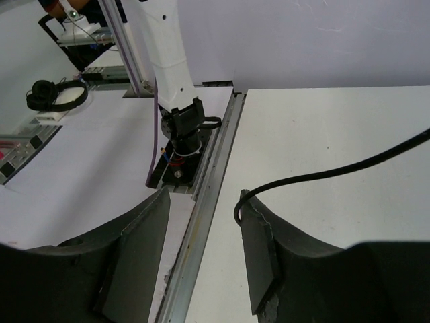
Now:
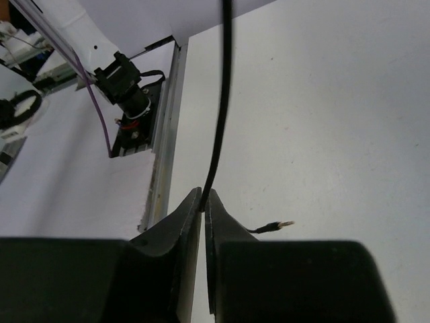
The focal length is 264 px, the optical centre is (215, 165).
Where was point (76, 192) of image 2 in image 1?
[104, 210]
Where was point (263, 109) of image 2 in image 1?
[312, 197]
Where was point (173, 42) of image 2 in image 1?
[230, 88]
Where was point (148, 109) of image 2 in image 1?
[197, 152]
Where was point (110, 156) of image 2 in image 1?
[147, 184]
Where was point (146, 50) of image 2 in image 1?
[202, 84]
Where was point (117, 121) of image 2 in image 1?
[162, 150]
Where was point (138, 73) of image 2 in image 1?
[204, 119]
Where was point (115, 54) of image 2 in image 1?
[194, 99]
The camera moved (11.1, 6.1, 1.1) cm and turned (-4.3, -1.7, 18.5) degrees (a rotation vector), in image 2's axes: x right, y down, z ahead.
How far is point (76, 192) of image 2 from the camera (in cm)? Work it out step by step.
In image 1: (104, 210)
Lens distortion: small
With the camera's turn undone = (104, 210) rotated by (4.3, 1.7, -18.5) degrees = (131, 220)
Disparity in x = 131 − 76 = 55 px
Pixels from centre = 131 − 215 = -84 px
Depth = (focal length × move right − pixels from centre × move ahead) / disparity = (264 × 11.1 − (-84) × 1.1) / 55 = (2930.4 − (-92.4)) / 55 = 3022.8 / 55 = 55.0 cm
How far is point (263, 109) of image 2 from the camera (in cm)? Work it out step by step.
In image 1: (312, 197)
Lens distortion: small
With the camera's turn undone = (312, 197) rotated by (4.3, 1.7, -18.5) degrees = (323, 144)
Disparity in x = 323 − 263 = 60 px
Pixels from centre = 323 − 215 = 108 px
Depth = (focal length × move right − pixels from centre × move ahead) / disparity = (264 × 11.1 − 108 × 1.1) / 60 = (2930.4 − 118.8) / 60 = 2811.6 / 60 = 46.9 cm
